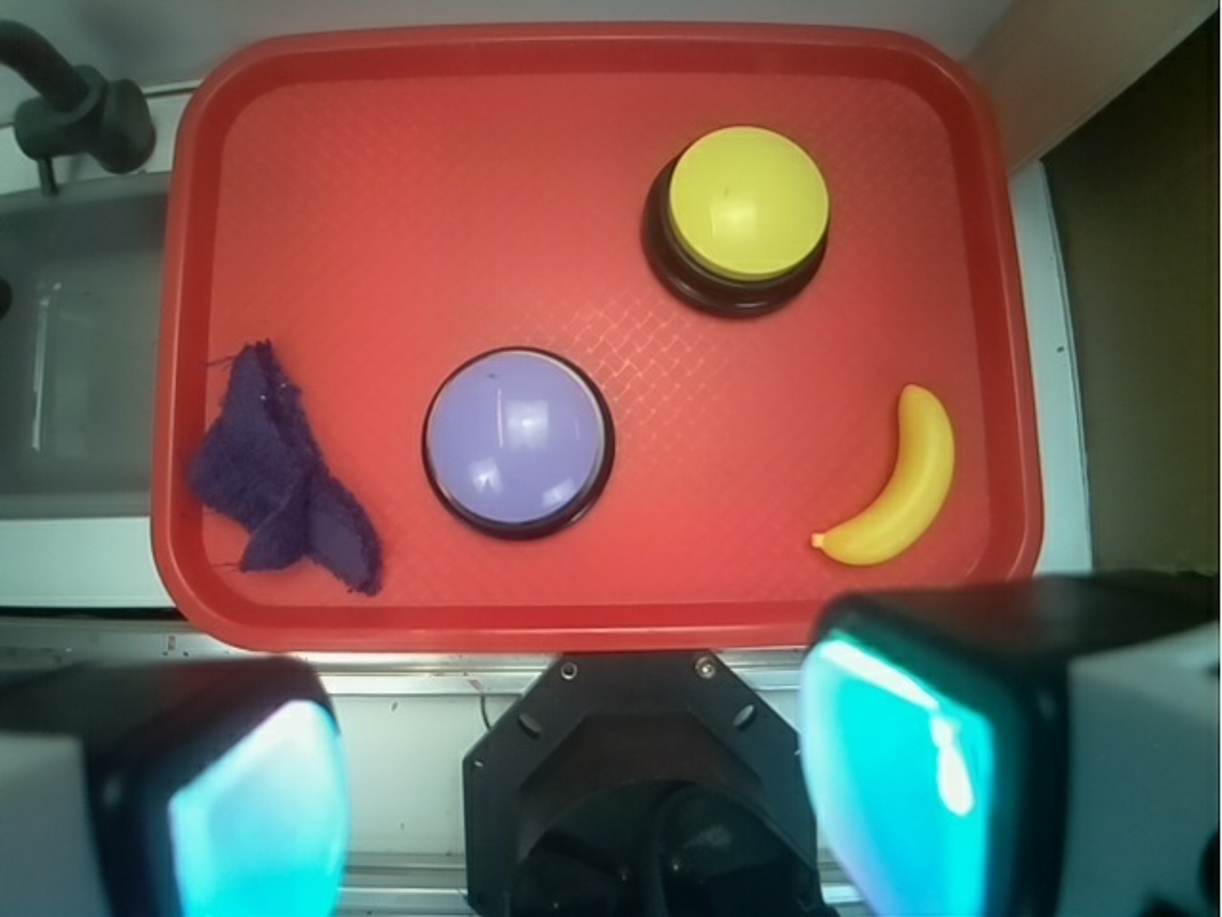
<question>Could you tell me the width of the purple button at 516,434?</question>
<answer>Looks like 3.0 in.</answer>
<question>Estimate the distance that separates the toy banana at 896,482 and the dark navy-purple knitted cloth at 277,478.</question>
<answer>Straight line: 11.0 in.</answer>
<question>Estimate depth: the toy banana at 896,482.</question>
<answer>It's roughly 11.3 in from the lens.</answer>
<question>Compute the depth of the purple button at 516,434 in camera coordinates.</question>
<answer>10.3 in.</answer>
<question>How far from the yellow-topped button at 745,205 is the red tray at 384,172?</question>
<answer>Estimated: 6.9 in.</answer>
